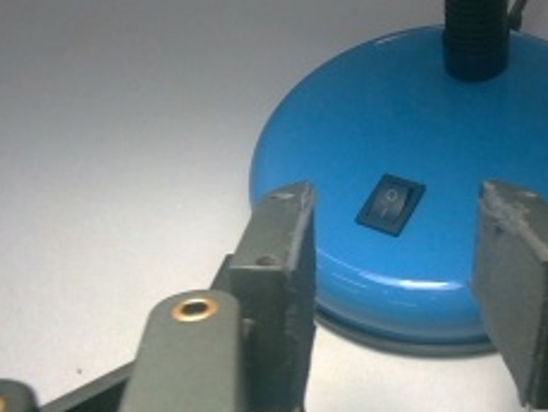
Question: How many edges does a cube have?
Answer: A cube has 12 edges.

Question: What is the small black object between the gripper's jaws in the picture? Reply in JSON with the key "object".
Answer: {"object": "rocker switch"}

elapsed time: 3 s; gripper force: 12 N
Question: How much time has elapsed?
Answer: The elapsed time is 3 seconds.

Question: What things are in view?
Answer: In view are a blue base with a black switch and a black post, a pale surface, and the grey jaws of a gripper.

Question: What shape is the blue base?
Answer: The blue base is round.

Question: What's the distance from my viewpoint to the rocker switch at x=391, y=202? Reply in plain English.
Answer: The camera sees the rocker switch at x=391, y=202 at a depth of 16.5 cm.

